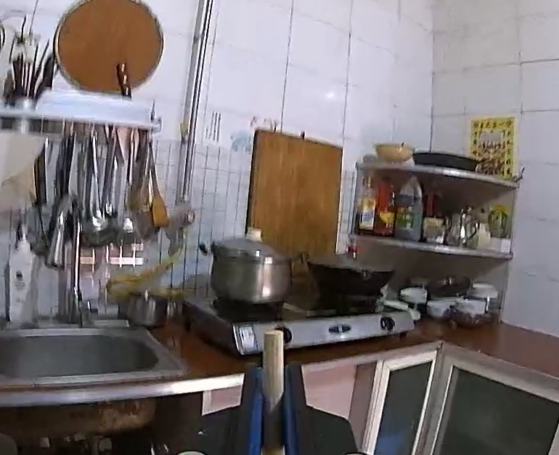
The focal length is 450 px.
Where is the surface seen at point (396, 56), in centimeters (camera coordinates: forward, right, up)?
(209.3, 58.1, 86.5)

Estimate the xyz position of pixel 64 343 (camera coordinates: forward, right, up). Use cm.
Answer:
(106.1, -56.9, -29.7)

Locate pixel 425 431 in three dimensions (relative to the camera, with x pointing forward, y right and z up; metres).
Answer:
(1.477, 0.548, -0.742)

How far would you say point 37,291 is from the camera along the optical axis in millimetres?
1233

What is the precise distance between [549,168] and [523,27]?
717 millimetres

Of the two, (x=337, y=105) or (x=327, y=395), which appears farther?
(x=337, y=105)

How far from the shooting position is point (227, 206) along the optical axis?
161.7 centimetres

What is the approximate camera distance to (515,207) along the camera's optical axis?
6.078ft

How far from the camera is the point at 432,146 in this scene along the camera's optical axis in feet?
7.41

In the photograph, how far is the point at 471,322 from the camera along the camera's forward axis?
1706 millimetres

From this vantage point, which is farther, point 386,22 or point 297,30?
point 386,22

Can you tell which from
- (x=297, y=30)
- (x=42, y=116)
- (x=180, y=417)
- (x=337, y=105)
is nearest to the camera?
(x=180, y=417)

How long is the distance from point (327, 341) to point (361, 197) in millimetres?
884

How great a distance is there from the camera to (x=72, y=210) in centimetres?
114.5

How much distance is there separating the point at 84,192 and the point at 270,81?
840 millimetres

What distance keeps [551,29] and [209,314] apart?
1.93 meters

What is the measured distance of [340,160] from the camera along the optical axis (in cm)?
189.4

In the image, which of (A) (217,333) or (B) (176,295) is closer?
(A) (217,333)

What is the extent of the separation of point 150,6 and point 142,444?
1455 mm

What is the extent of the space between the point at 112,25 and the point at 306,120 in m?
0.86

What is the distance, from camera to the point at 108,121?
128.1cm

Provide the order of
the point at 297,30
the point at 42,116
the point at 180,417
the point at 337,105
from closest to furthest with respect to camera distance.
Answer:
1. the point at 180,417
2. the point at 42,116
3. the point at 297,30
4. the point at 337,105

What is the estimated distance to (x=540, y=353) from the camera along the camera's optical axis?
1361 millimetres
